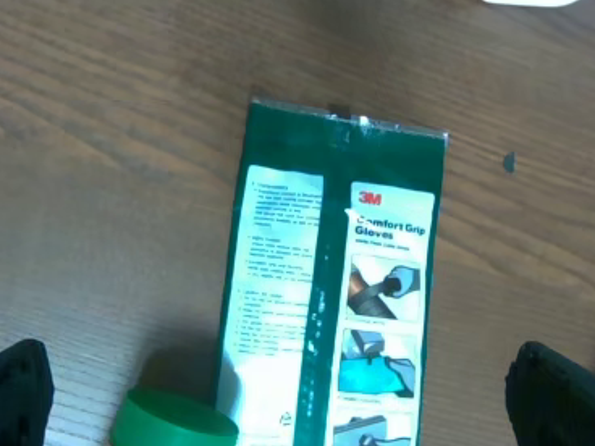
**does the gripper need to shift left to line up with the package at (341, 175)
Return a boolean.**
false

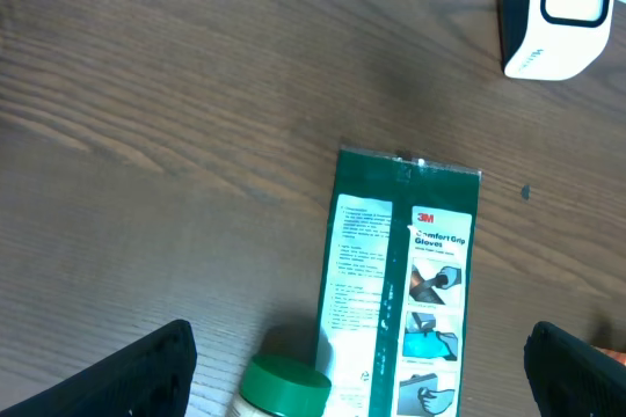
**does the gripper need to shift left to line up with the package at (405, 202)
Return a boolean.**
false

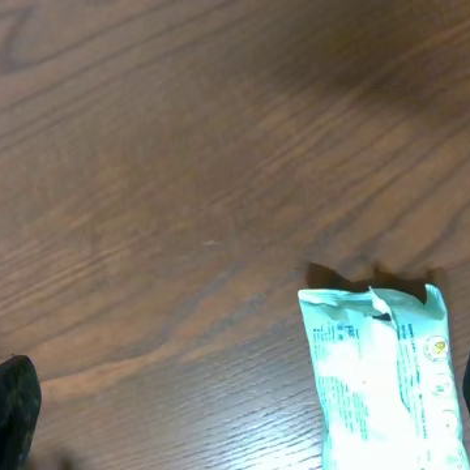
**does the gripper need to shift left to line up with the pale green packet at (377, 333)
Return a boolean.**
false

